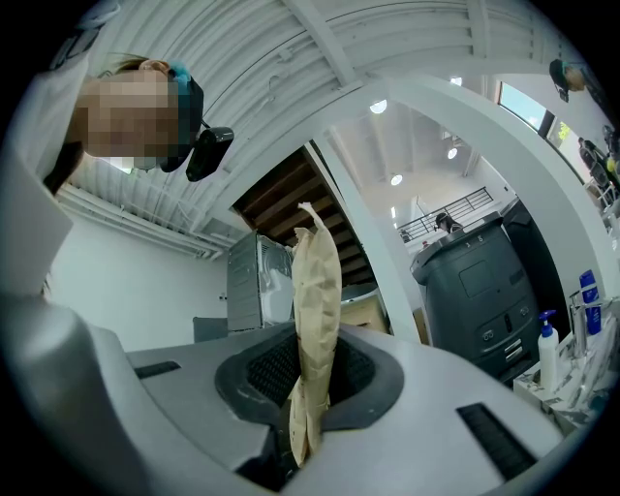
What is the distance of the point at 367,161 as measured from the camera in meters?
3.537

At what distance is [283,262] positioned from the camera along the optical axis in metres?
1.411

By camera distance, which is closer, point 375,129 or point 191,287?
point 191,287

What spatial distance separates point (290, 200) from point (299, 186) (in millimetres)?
213

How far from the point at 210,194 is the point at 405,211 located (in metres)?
6.095

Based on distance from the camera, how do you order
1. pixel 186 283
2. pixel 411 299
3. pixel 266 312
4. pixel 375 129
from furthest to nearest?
pixel 375 129
pixel 186 283
pixel 411 299
pixel 266 312

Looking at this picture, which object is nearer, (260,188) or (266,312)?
(266,312)

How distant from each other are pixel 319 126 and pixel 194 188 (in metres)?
1.752

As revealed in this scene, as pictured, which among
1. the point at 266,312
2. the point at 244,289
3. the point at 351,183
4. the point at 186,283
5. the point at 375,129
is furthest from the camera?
the point at 375,129

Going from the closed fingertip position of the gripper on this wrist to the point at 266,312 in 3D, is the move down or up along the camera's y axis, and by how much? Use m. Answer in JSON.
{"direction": "down", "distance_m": 0.407}

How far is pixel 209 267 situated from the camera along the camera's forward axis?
2.483 meters

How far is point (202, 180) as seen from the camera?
1542mm

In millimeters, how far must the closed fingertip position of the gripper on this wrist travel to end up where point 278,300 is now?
1064

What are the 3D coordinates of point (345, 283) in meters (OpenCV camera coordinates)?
(0.614, 0.622, 2.529)

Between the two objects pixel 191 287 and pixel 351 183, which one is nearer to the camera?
pixel 351 183

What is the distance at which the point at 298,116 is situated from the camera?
104.5 centimetres

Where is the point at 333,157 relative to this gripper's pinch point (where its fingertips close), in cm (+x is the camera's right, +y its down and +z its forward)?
(17.7, -73.7, 87.8)

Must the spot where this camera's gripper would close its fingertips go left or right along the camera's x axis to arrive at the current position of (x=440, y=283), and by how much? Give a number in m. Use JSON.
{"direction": "right", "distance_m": 0.610}

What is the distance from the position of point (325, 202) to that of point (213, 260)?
244.3 centimetres

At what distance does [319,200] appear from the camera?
6.071ft

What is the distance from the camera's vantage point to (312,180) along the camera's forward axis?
1695 mm

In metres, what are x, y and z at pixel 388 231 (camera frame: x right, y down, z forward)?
(0.972, -0.219, 1.689)

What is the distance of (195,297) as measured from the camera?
2.010m

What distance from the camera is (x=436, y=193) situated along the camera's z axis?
3.947 meters

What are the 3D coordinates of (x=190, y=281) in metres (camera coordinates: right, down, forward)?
(-2.062, 0.563, 2.052)

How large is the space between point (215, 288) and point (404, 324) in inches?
116.19

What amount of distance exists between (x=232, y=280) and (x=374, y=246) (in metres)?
1.244
